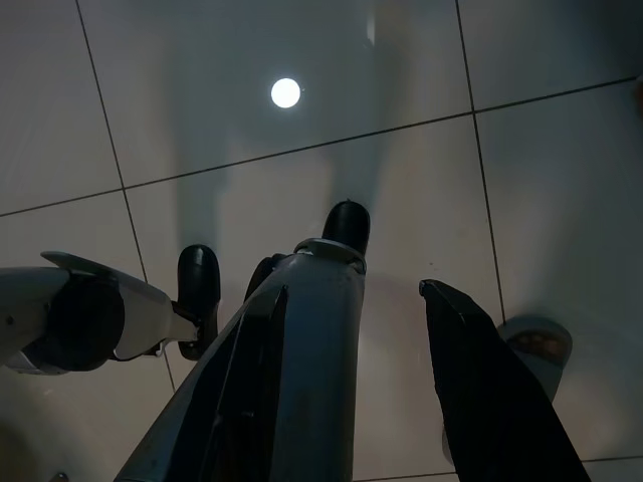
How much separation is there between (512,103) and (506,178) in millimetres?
103

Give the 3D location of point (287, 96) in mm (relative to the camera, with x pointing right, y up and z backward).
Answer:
(-50, 204, -603)

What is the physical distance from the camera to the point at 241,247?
25.46 inches

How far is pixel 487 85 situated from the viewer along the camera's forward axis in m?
0.563

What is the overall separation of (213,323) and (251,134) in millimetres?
301

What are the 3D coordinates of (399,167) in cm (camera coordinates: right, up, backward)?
(11.4, 9.8, -59.3)

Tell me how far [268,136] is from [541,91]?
1.273 ft

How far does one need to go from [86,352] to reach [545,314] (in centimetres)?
58.2

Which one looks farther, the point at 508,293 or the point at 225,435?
the point at 508,293

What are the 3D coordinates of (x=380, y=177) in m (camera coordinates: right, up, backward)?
(0.086, 0.084, -0.598)

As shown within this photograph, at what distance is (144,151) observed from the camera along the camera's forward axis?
0.650 meters

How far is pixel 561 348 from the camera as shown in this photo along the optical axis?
0.585 m

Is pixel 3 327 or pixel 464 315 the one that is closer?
pixel 464 315

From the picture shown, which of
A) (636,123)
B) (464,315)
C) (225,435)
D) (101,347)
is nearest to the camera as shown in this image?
(225,435)

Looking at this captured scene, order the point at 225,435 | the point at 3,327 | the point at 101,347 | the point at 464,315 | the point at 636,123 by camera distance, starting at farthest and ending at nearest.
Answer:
the point at 636,123 → the point at 101,347 → the point at 3,327 → the point at 464,315 → the point at 225,435

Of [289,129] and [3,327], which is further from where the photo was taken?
[289,129]

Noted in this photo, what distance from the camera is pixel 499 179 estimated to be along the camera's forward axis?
1.887ft

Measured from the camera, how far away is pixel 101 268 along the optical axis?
375 millimetres

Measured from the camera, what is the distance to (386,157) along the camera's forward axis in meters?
0.594

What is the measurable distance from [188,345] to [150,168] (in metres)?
0.290

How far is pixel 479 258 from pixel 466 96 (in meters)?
0.231

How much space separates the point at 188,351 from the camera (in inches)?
22.75

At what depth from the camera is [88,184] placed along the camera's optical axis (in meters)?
0.675
